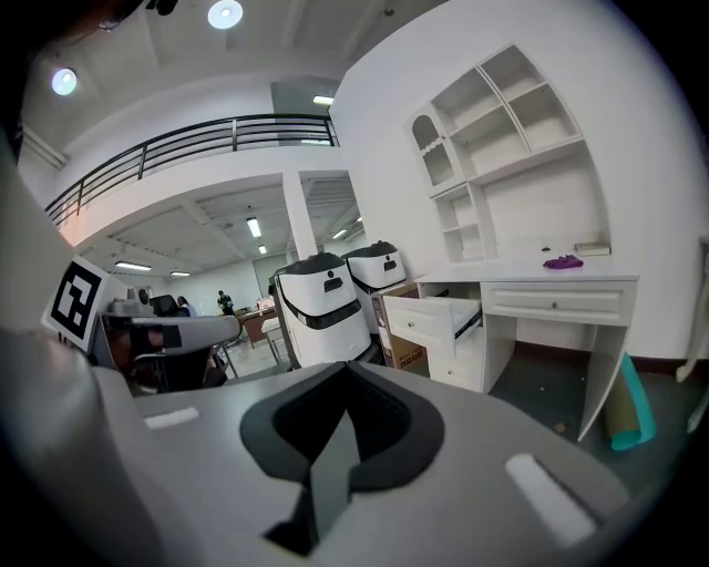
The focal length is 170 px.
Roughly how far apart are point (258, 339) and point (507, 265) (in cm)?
414.8

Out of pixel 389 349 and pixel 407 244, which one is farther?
pixel 407 244

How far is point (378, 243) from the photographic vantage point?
1.54 meters

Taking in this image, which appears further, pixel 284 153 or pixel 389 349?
pixel 284 153

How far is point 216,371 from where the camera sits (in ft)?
3.07

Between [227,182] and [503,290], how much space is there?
8.498 ft

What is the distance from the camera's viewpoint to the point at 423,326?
628mm

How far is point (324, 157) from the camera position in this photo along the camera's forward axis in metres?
2.05

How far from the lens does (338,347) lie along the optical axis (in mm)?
1111

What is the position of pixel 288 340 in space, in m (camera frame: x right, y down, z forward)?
(-0.541, 0.504, 1.329)

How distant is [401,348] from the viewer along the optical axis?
122.1cm

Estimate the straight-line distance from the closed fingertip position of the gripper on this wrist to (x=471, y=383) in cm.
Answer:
103.4

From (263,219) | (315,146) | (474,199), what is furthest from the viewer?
(263,219)

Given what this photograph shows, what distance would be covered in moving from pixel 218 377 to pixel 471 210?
2.18m

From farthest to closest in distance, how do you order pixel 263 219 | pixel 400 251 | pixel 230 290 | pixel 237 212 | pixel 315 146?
pixel 230 290 → pixel 263 219 → pixel 237 212 → pixel 315 146 → pixel 400 251

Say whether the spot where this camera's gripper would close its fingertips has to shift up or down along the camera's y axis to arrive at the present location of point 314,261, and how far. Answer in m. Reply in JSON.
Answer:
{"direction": "up", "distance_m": 0.186}

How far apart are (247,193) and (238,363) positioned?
2.96m

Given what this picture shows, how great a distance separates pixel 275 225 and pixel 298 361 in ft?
12.41

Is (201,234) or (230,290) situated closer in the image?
(201,234)

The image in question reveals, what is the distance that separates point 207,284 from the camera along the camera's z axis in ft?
15.48

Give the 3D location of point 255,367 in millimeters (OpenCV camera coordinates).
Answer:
(-1577, 1401, 2330)

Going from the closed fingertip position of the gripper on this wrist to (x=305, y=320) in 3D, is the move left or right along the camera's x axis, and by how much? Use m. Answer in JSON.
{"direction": "left", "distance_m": 0.305}

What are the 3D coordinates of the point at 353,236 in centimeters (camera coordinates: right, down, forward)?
(5.8, -141.4, 513.2)

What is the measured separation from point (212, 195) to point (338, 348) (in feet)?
8.24

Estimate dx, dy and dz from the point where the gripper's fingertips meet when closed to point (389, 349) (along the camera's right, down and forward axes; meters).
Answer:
(0.297, 0.477, 1.124)

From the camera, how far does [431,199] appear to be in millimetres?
1035

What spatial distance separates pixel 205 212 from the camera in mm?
2213
